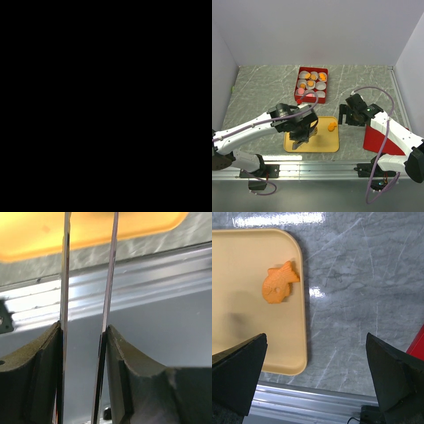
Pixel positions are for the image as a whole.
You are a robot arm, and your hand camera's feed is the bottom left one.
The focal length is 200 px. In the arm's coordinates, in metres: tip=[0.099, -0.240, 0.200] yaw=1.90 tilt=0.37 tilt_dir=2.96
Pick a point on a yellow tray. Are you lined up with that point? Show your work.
Yellow tray: at (32, 217)
Going straight down, the gripper lands at: (67, 252)
Gap right in the picture ≈ -0.046 m
Gap up in the picture ≈ 0.051 m
Picture right, in the arm's axes = (cos(yaw), sin(yaw)) = (cos(1.90), sin(1.90)) = (-0.323, 0.946)
Picture up, in the arm's axes = (-sin(yaw), cos(yaw)) = (-0.946, -0.323)
Move = gap right * picture right + gap up * picture up = -0.046 * (-0.323, 0.946) + 0.051 * (-0.946, -0.323) = (-0.033, -0.060) m
Goal = tip + move = (0.099, -0.240) + (-0.033, -0.060) = (0.066, -0.300) m
Distance to move = sqrt((-0.033)^2 + (-0.060)^2) = 0.068 m
Lined up (within 0.02 m)? 0.068 >= 0.02, so no
